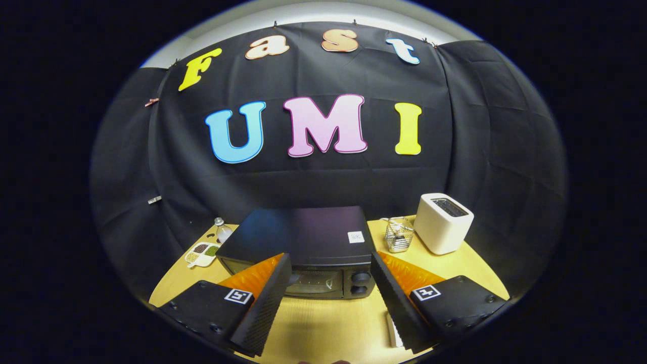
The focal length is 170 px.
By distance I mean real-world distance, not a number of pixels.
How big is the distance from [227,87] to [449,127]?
1229mm

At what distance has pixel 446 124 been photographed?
0.71 m

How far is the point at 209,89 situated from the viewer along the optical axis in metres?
0.51

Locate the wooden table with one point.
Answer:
(323, 323)

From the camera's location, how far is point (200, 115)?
56.1 centimetres

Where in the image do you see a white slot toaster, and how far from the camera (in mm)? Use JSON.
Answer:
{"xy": [443, 222], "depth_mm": 377}

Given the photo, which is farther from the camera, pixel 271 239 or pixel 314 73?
pixel 314 73

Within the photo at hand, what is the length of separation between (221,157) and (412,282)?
840mm

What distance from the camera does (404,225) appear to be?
51.0cm

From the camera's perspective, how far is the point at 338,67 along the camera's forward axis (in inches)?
22.49

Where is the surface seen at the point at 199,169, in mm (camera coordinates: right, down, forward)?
(-652, -114, 648)

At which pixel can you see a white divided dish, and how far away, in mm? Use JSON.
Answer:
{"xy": [202, 252], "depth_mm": 461}

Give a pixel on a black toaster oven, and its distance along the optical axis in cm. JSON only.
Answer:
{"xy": [303, 239], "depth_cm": 30.4}

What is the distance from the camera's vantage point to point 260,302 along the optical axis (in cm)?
6.5

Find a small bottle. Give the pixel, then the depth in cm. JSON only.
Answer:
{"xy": [222, 230], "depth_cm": 41.9}

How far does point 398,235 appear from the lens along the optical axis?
0.49 metres

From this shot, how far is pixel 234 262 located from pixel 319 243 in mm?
175

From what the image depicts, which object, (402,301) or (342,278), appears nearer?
(402,301)

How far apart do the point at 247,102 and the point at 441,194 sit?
912mm

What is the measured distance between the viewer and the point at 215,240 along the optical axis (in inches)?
22.18

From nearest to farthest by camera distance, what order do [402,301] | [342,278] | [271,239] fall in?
[402,301]
[342,278]
[271,239]

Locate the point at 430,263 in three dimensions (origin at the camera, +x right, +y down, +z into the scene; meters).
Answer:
(0.313, 0.264, 0.387)

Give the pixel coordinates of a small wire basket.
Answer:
[399, 234]
